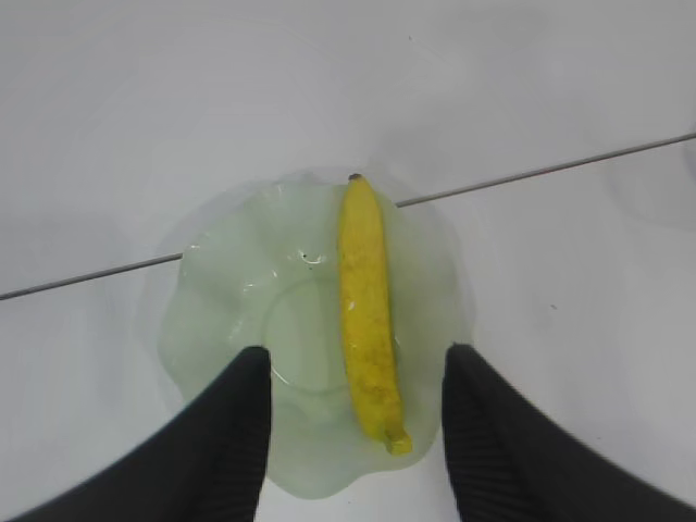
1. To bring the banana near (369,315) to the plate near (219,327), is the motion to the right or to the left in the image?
left
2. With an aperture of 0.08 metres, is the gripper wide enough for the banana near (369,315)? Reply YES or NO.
YES
